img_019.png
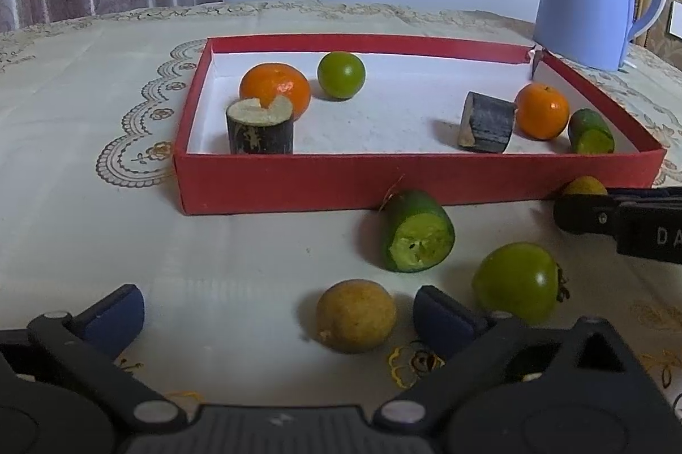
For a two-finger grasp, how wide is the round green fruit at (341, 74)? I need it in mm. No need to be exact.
34 millimeters
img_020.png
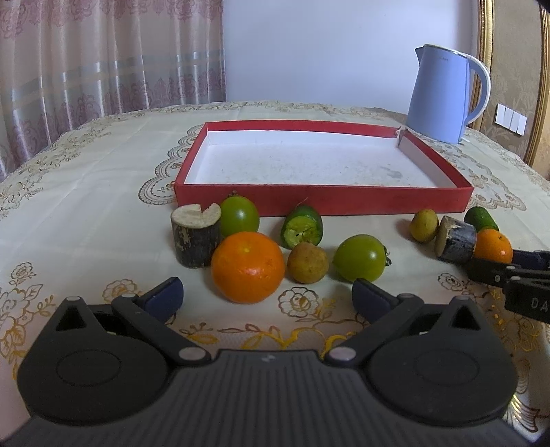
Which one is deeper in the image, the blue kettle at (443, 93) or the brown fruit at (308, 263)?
the blue kettle
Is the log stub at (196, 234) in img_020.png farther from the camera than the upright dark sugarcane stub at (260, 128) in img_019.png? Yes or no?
no
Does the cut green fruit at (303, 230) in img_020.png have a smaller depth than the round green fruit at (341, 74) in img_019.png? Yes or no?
yes
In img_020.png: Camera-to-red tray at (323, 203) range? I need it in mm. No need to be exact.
210 millimeters
